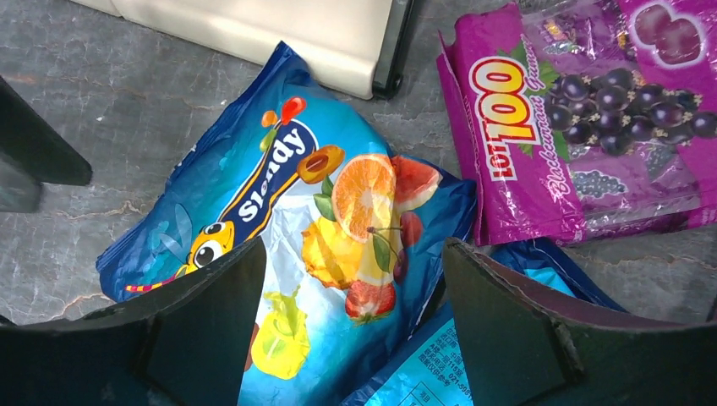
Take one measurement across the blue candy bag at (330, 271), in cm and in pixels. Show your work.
Actual size ≈ 17.9 cm
Edges: (188, 154), (408, 335)
Size in the image = √((408 − 188)² + (335 − 154)²) = 285 px
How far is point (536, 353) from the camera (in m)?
0.07
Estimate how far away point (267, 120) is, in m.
0.23
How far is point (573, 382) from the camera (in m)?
0.06
